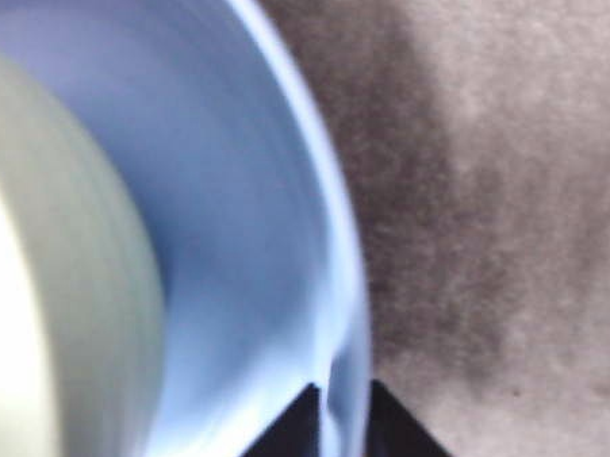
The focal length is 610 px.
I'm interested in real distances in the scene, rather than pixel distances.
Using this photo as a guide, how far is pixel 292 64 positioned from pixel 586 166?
2.48 inches

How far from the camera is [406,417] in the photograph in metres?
0.102

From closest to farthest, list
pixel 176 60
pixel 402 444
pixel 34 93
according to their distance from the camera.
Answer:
pixel 402 444 → pixel 34 93 → pixel 176 60

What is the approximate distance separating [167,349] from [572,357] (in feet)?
0.298

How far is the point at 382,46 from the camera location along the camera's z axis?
0.126 metres

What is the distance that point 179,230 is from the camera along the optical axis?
148 mm

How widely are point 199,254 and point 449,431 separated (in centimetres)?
7.0

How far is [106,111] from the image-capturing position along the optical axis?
153mm

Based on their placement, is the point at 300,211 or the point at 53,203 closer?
the point at 53,203

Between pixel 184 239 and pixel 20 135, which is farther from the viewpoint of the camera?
pixel 184 239

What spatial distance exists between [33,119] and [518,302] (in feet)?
0.311

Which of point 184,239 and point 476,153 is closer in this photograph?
point 476,153

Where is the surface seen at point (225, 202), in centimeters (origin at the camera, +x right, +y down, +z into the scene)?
(-1.8, -0.6, 14.2)

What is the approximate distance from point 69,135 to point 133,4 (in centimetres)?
4.5

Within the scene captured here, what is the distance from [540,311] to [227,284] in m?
0.070

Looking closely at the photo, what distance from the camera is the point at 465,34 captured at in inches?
4.66

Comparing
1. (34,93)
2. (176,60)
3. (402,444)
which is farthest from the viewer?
(176,60)

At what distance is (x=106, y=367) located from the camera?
102mm

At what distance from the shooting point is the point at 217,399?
14.6 centimetres

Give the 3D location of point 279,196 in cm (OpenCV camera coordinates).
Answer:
(-0.6, -0.7, 13.5)

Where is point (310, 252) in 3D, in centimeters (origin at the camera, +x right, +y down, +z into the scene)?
(0.1, 0.5, 13.3)

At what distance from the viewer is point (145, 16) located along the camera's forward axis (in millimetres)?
143

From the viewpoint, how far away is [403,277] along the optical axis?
0.425 ft
